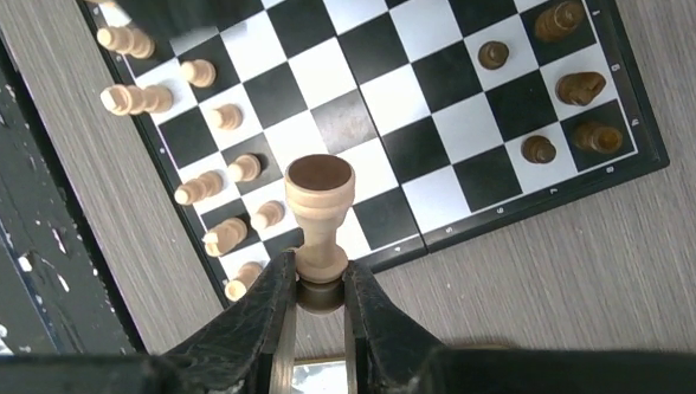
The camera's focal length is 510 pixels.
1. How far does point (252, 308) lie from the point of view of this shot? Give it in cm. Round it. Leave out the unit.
10
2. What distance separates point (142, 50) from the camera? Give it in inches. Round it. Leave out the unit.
12
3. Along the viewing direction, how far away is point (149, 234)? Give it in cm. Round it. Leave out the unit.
36
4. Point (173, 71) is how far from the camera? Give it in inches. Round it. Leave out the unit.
12
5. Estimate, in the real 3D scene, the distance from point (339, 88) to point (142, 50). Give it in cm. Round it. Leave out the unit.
12
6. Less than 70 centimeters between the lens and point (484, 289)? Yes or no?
Yes.
